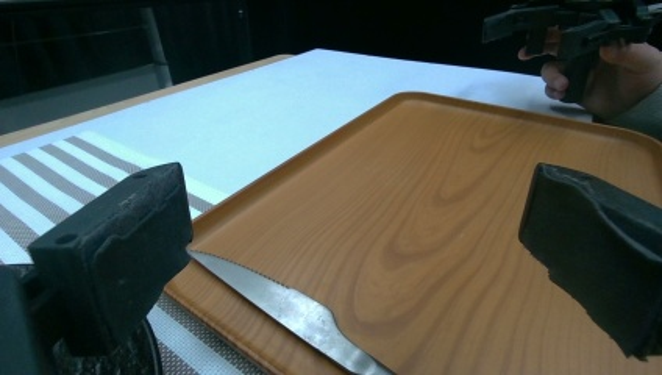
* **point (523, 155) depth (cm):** 31.3
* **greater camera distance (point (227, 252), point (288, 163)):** point (288, 163)
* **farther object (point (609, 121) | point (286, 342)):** point (609, 121)
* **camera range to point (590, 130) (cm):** 35.1
